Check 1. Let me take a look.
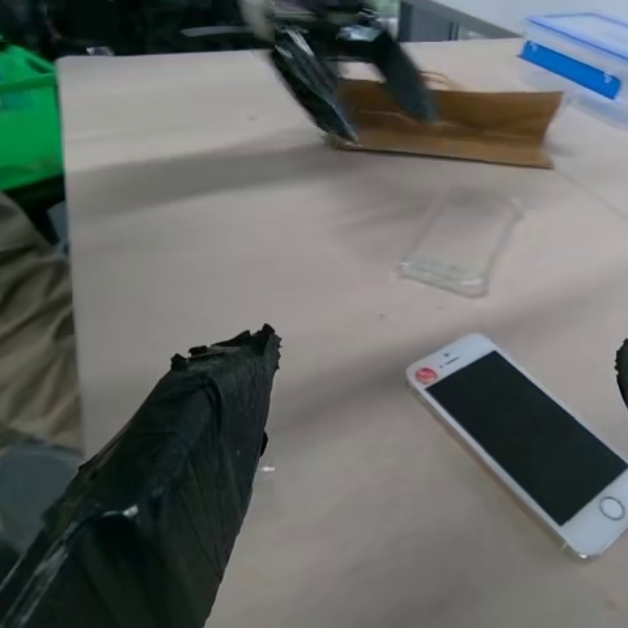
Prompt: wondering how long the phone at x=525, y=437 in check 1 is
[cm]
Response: 11.7cm

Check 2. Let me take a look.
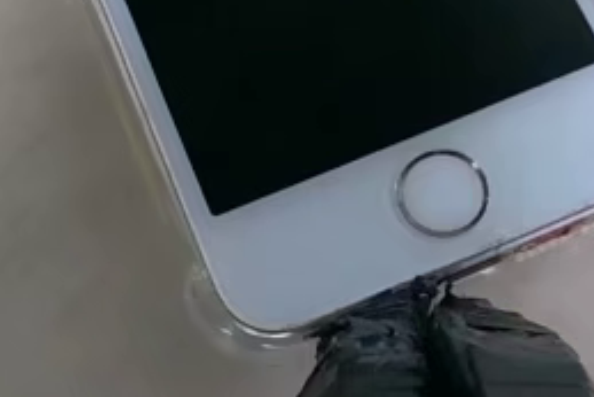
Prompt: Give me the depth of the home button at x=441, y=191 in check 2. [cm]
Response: 10.3cm

